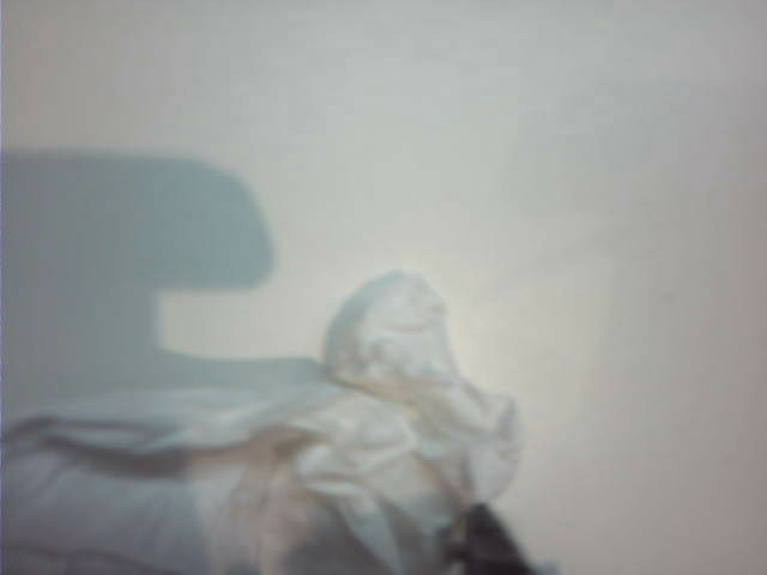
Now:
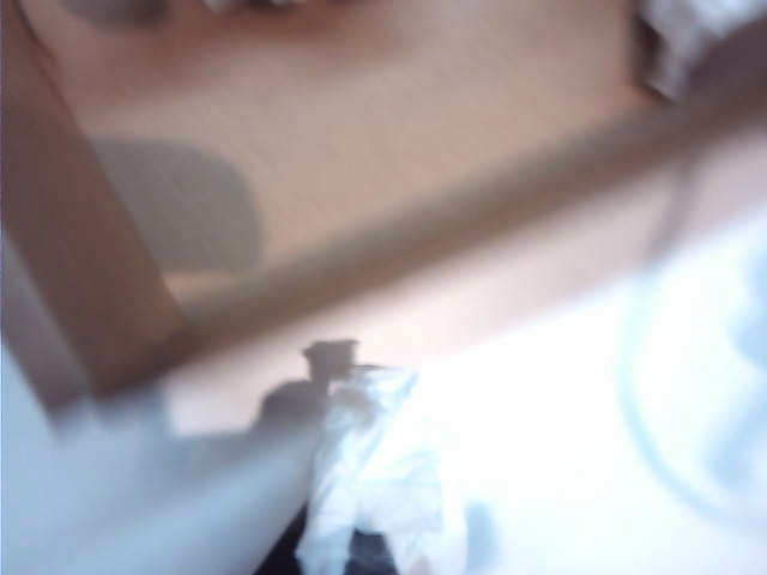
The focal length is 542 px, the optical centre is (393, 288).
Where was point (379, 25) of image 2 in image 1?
out of view
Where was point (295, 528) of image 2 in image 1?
on the gripper
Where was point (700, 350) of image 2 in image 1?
out of view
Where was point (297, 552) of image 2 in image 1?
on the gripper
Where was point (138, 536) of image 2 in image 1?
out of view
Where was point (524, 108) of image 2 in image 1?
out of view
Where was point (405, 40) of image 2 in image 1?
out of view
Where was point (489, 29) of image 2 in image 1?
out of view
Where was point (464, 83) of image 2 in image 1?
out of view
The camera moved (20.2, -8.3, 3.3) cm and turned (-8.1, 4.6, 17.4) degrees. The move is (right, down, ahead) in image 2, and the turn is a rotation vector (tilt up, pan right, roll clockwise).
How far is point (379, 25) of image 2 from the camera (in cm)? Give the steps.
In image 1: out of view, so can't triangulate
Depth ≈ 12.4 cm
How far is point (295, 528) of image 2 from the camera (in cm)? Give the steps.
In image 1: it moves with the camera, so can't triangulate
Depth ≈ 8.4 cm
